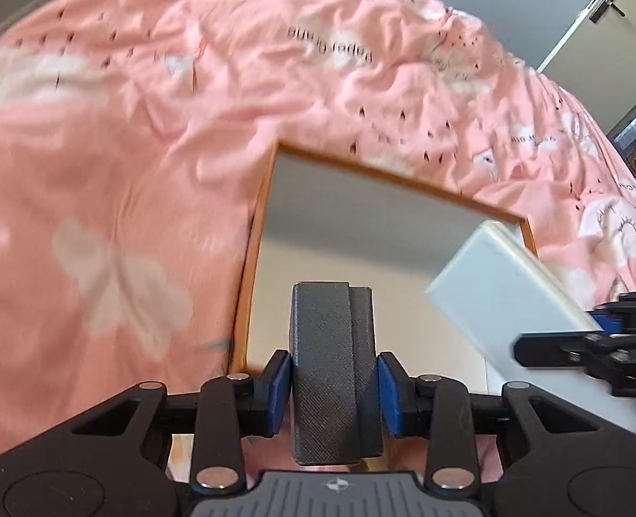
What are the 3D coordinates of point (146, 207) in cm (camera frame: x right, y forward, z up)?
(-17.6, 38.3, 5.3)

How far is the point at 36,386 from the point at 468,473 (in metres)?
0.275

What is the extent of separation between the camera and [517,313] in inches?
8.06

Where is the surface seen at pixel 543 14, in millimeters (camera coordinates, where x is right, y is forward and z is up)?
(1219, 1654, 1358)

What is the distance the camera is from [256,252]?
0.306 meters

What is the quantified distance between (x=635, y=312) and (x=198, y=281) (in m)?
0.353

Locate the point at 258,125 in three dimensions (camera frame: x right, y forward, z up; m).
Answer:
(-0.077, 0.492, 0.169)

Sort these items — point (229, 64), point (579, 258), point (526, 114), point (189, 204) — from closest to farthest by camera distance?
point (189, 204) → point (579, 258) → point (229, 64) → point (526, 114)

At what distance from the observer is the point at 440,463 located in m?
0.064

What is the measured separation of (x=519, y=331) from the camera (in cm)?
20.4

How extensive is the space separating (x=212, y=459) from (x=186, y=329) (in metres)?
0.299

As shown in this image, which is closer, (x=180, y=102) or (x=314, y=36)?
(x=180, y=102)

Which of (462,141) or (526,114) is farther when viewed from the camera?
(526,114)

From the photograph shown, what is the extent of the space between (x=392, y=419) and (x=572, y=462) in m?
0.057

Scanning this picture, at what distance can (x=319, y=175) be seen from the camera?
0.396 metres

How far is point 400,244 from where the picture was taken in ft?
1.599

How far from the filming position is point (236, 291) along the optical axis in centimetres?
38.1

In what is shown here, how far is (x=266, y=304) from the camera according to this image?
1.257 feet

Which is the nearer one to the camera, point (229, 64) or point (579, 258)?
point (579, 258)

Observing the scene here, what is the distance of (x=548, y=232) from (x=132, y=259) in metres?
0.552

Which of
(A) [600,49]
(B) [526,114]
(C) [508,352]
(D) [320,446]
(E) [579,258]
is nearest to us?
(D) [320,446]

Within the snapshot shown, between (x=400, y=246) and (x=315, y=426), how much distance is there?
38.4 centimetres

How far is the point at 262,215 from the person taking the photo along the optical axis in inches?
12.67
